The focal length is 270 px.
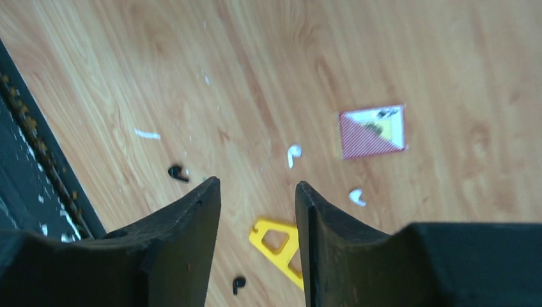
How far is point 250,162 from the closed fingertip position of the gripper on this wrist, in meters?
0.233

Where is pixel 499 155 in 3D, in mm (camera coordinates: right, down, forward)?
(350, 6, 411)

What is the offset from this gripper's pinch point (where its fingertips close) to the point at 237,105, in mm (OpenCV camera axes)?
(-35, -81, 219)

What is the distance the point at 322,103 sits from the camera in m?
0.378

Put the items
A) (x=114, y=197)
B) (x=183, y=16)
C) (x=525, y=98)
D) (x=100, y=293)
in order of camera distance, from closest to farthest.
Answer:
(x=100, y=293)
(x=183, y=16)
(x=114, y=197)
(x=525, y=98)

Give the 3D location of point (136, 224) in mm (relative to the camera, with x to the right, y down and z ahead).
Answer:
(-42, 23, 86)

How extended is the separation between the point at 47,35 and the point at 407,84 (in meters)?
0.474

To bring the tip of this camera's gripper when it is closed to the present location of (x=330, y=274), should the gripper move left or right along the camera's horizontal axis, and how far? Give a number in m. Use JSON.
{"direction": "right", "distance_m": 0.022}

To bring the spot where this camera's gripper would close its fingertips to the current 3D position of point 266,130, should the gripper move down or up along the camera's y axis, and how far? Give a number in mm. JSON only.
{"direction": "up", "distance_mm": 48}

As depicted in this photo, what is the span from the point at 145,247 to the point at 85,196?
1.274 ft

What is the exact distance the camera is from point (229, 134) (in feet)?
1.225

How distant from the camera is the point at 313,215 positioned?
9.5cm

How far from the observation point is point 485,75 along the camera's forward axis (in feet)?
1.283

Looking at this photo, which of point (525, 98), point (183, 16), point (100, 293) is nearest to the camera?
point (100, 293)

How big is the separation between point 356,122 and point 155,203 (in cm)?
29.6

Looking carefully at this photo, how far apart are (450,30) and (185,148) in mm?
401

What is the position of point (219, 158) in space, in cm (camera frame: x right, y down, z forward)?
(-6.7, 0.9, 37.7)

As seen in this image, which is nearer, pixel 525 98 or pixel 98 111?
pixel 98 111

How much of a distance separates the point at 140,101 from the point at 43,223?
21.5cm

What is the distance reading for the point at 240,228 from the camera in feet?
1.293

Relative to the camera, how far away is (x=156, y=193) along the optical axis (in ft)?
1.235

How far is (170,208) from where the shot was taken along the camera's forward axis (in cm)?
10.3

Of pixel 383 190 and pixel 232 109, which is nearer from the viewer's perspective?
pixel 232 109

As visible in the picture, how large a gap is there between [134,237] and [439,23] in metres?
0.453

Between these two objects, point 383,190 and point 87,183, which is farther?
point 383,190

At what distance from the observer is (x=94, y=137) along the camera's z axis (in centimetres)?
35.9

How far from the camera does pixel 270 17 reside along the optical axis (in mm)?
356
